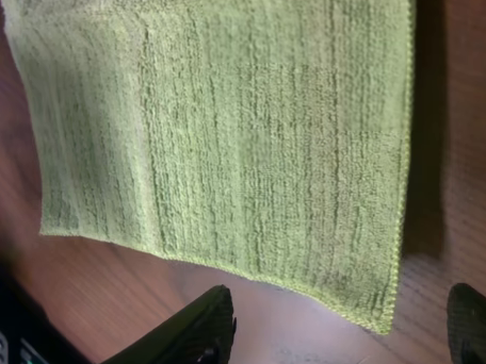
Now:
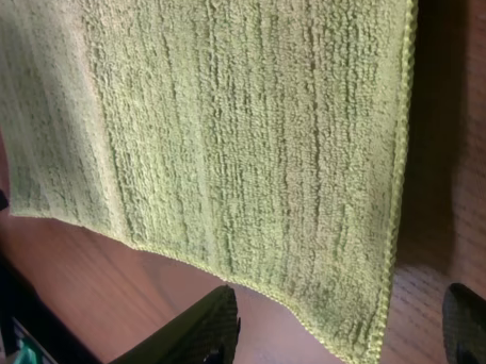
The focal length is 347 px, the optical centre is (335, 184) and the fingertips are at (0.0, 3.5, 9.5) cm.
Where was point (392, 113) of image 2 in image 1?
[397, 135]
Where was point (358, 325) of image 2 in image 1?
[375, 295]
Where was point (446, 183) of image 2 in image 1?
[436, 187]
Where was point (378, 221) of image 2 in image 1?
[387, 216]
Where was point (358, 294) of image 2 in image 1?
[372, 274]
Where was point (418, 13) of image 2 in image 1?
[413, 66]
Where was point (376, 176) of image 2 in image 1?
[385, 182]
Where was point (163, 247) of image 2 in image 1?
[193, 255]
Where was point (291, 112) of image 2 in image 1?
[316, 136]
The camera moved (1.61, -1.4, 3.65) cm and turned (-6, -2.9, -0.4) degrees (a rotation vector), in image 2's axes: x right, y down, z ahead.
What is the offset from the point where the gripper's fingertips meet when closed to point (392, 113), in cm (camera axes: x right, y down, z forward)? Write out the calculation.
Match in image 1: (397, 135)
Lens distortion: small
Corrected for the turn = (397, 135) rotated by (6, 2.9, 0.4) degrees = (417, 97)
Disparity in x = 417 - 392 = 25 px
Pixels from centre = 417 - 335 = 82 px
Depth = (focal length × move right - pixels from centre × move ahead) / disparity = (347 × 1.61 - 82 × 3.65) / 25 = (558.67 - 299.3) / 25 = 259.37 / 25 = 10.4 cm
Right of the camera = (x - centre x) × depth / focal length = (392 - 335) × 10.4 / 347 = 1.7 cm
Down from the camera = (y - centre y) × depth / focal length = (113 - 184) × 10.4 / 347 = -2.1 cm
From the fingertips = (right, down, depth) - fingertips = (1.7, -2.1, 10.4) - (0.0, 3.5, 9.5) = (1.7, -5.6, 0.9) cm
Between the fingers? no
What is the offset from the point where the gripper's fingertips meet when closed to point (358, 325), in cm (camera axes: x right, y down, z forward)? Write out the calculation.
Match in image 1: (375, 295)
Lens distortion: small
Corrected for the turn = (375, 295) rotated by (6, 2.9, 0.4) degrees = (391, 257)
Disparity in y = 257 - 325 = -68 px
Pixels from centre = 257 - 184 = 73 px
Depth = (focal length × move down - pixels from centre × move ahead) / disparity = (347 × (-1.4) - 73 × 3.65) / (-68) = (-485.8 - 266.45) / (-68) = -752.25 / (-68) = 11.1 cm
Right of the camera = (x - centre x) × depth / focal length = (358 - 335) × 11.1 / 347 = 0.7 cm
Down from the camera = (y - centre y) × depth / focal length = (325 - 184) × 11.1 / 347 = 4.5 cm
From the fingertips = (right, down, depth) - fingertips = (0.7, 4.5, 11.1) - (0.0, 3.5, 9.5) = (0.7, 1.0, 1.6) cm
Between the fingers? maybe
